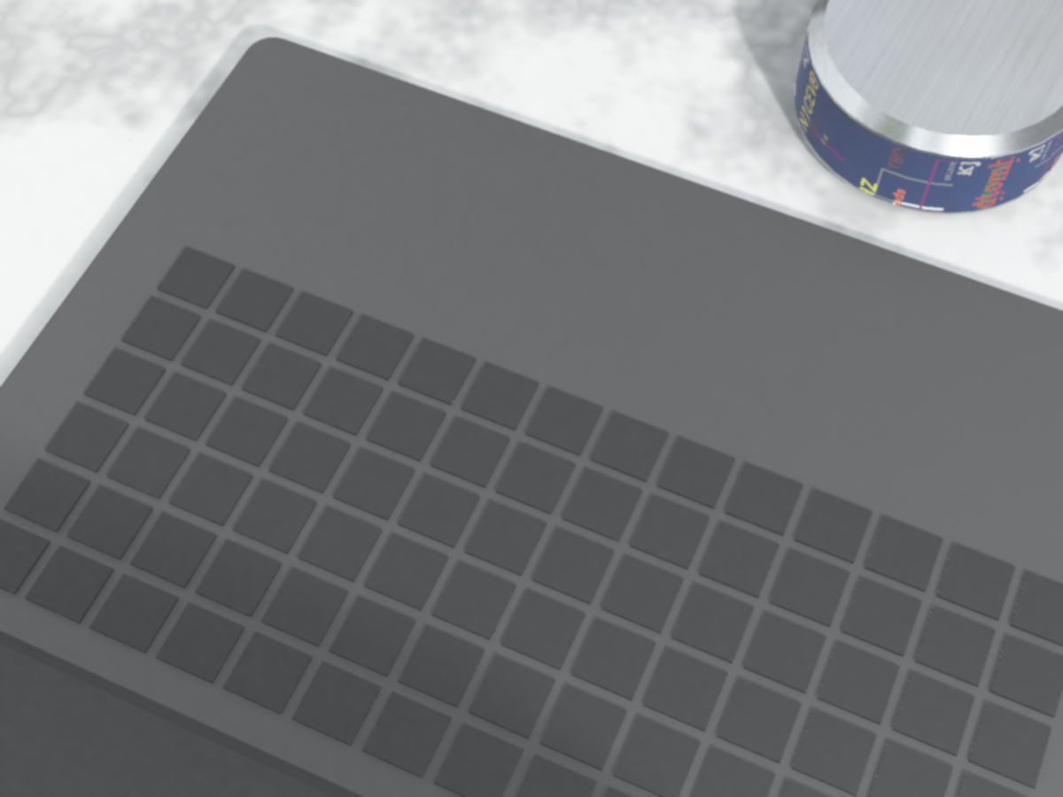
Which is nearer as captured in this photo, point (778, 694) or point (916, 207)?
point (778, 694)

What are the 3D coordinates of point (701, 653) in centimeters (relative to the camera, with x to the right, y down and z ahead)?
(4.2, 6.3, 37.7)

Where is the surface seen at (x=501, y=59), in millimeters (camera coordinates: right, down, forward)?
(-10, -110, 492)

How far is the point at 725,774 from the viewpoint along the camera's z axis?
0.360 m

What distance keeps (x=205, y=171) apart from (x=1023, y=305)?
0.241 metres

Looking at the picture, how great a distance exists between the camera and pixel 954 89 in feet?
1.447

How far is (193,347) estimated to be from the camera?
0.420 meters

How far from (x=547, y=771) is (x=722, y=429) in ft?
0.345

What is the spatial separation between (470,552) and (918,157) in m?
0.174

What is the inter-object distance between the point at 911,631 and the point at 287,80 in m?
0.249

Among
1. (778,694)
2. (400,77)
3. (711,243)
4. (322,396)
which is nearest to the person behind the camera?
(778,694)

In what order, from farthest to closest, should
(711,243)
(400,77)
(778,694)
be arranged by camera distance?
(400,77), (711,243), (778,694)

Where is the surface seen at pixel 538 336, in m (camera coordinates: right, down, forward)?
(0.002, -0.017, 0.424)

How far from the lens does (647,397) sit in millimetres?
414

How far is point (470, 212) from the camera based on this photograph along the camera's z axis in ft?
1.462

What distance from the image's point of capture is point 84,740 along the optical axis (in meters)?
0.328

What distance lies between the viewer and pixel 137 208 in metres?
0.445

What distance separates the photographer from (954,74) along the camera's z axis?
0.444 m

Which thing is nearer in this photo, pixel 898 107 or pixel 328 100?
pixel 898 107

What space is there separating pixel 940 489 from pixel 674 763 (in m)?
0.104

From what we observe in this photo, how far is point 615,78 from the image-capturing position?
0.489 metres

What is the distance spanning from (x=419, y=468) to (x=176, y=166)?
127 millimetres
